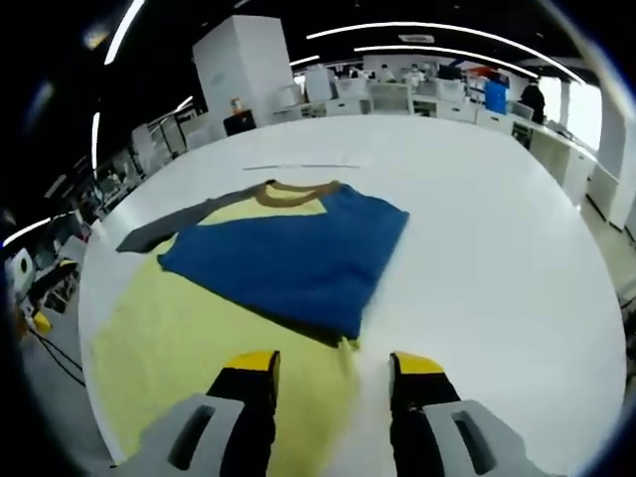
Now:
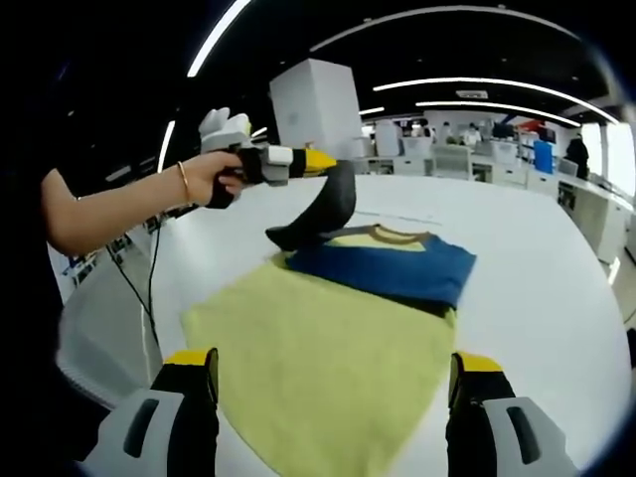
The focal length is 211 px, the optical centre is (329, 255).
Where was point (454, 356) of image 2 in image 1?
on the gripper
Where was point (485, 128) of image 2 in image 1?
[430, 71]
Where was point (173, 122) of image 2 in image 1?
[98, 114]
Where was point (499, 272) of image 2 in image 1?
[446, 240]
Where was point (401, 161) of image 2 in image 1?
[335, 104]
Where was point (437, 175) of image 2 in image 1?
[373, 114]
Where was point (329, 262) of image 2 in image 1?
[198, 253]
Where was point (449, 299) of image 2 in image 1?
[345, 312]
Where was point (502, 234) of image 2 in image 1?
[449, 175]
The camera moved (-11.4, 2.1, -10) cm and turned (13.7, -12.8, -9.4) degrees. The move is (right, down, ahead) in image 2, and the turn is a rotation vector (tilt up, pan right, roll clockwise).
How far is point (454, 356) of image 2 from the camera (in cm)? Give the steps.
Match in image 1: it moves with the camera, so can't triangulate
Estimated depth ≈ 9.0 cm
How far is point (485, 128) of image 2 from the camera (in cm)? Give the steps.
Match in image 1: (430, 71)
Lens distortion: too large to triangulate
Estimated depth ≈ 378.1 cm
